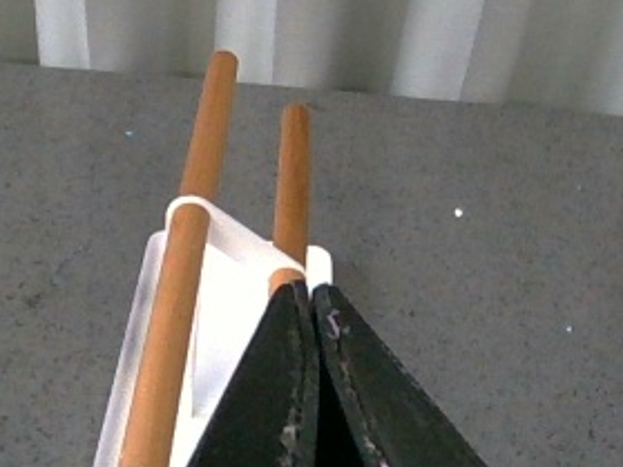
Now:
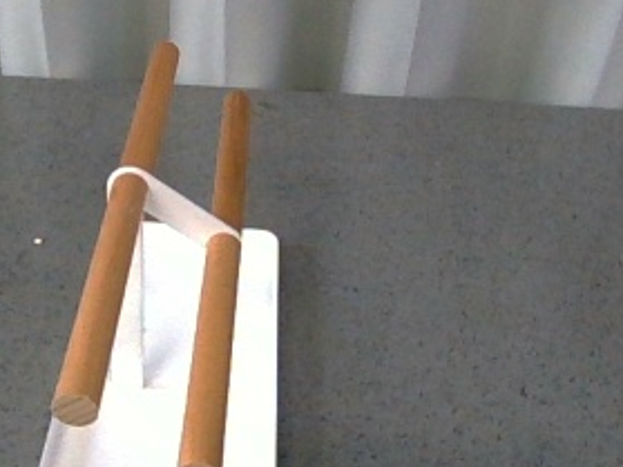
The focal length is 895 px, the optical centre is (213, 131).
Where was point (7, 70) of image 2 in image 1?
[47, 61]
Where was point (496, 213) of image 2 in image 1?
[557, 233]
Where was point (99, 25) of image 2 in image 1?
[143, 18]
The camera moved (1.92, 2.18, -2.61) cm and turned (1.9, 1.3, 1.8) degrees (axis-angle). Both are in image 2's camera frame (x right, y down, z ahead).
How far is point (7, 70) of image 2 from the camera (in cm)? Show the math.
Same point in image 1: (47, 61)
Lens distortion: small
With the camera's turn undone = (47, 61) rotated by (-1.9, -1.3, -1.8) degrees = (25, 96)
Disparity in y = 96 - 70 = 26 px
Pixels from centre = 96 - 131 = -35 px
Depth = (focal length * move down - pixels from centre * move ahead) / disparity = (895 * 2.18 - (-35) * (-2.61)) / 26 = (1951.1 - 91.35) / 26 = 1859.75 / 26 = 71.5 cm
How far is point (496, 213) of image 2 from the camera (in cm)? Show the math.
Same point in image 1: (557, 233)
Lens distortion: small
With the camera's turn undone = (557, 233) rotated by (-1.9, -1.3, -1.8) degrees = (539, 252)
Disparity in x = 539 - 496 = 43 px
Pixels from centre = 539 - 213 = 326 px
Depth = (focal length * move right - pixels from centre * move ahead) / disparity = (895 * 1.92 - 326 * (-2.61)) / 43 = (1718.4 - (-850.86)) / 43 = 2569.26 / 43 = 59.8 cm
